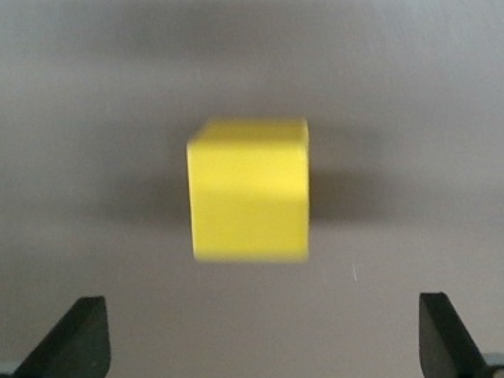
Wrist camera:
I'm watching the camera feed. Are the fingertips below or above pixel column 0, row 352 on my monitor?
above
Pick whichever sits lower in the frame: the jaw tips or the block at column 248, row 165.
the jaw tips
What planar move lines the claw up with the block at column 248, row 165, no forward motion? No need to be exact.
1 cm left / 3 cm up
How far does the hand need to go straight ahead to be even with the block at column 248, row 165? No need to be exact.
6 cm
